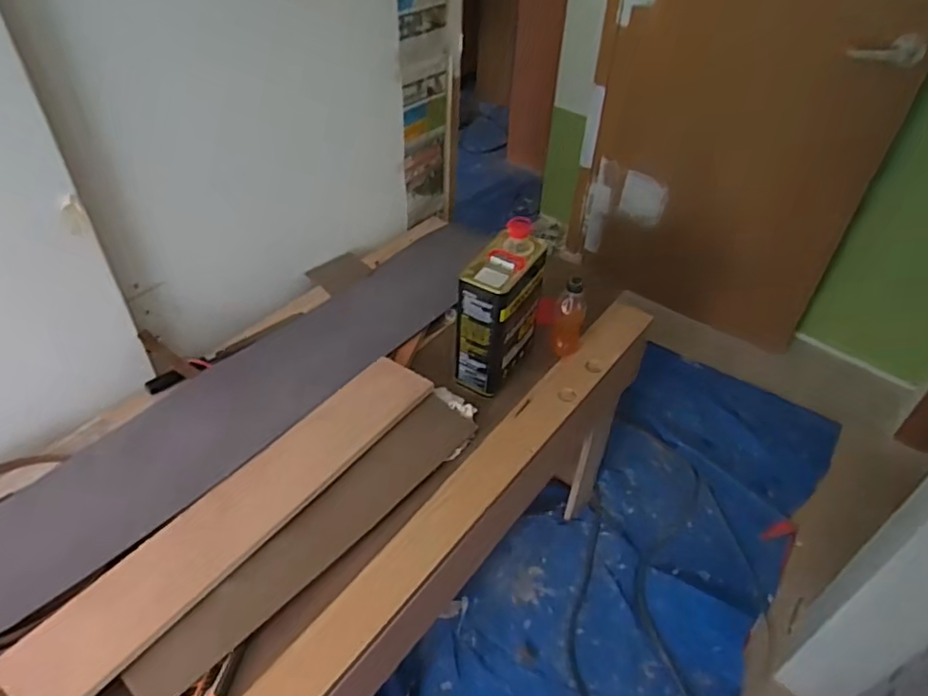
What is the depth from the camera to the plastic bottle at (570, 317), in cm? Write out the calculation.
Edge pixels: (571, 277), (566, 356)
Physical size parallel to the image plane ≈ 14.7 cm
Size in the image = √((571 − 566)² + (356 − 277)²) = 79 px
Focal length ≈ 620 px
Distance = focal length × physical size ÷ size in the image = 620 × 14.7 ÷ 79 = 115.4 cm
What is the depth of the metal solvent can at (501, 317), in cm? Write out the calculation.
Edge pixels: (511, 218), (482, 396)
Physical size parallel to the image plane ≈ 31.0 cm
Size in the image = √((511 − 482)² + (396 − 218)²) = 180 px
Distance = focal length × physical size ÷ size in the image = 620 × 31.0 ÷ 180 = 106.8 cm
